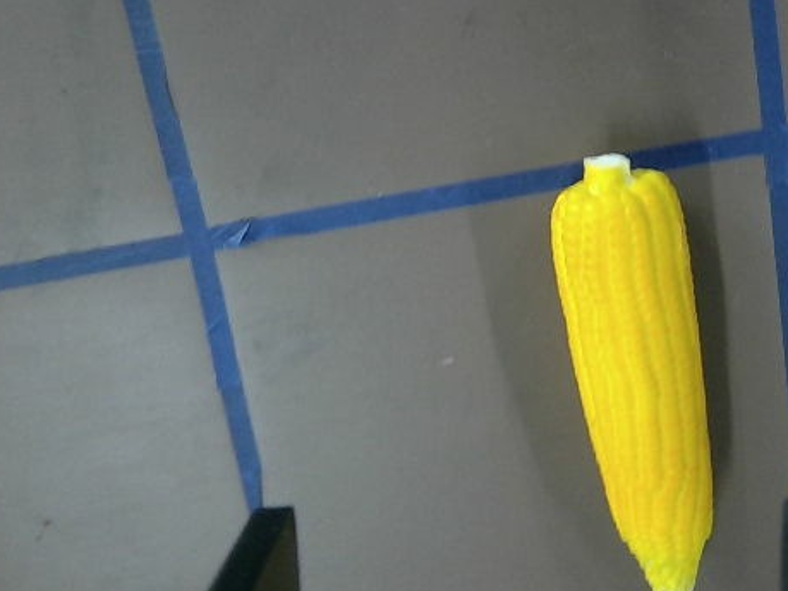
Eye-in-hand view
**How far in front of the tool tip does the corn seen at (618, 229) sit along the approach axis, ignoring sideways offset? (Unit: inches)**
4.9

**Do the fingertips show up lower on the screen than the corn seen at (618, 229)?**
yes

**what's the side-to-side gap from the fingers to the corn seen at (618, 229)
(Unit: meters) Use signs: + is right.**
0.037

